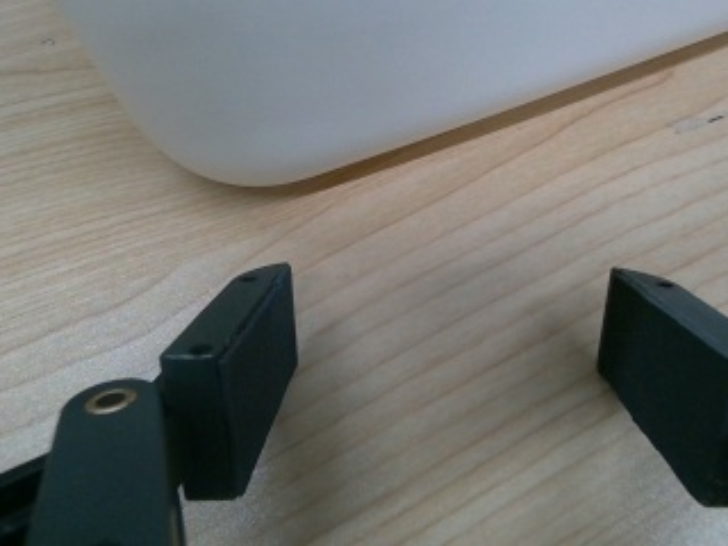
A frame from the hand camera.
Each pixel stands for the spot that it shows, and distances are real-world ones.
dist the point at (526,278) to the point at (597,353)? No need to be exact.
1 inch
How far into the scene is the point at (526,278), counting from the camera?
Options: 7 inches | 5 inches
5 inches
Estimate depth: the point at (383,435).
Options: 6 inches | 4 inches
4 inches
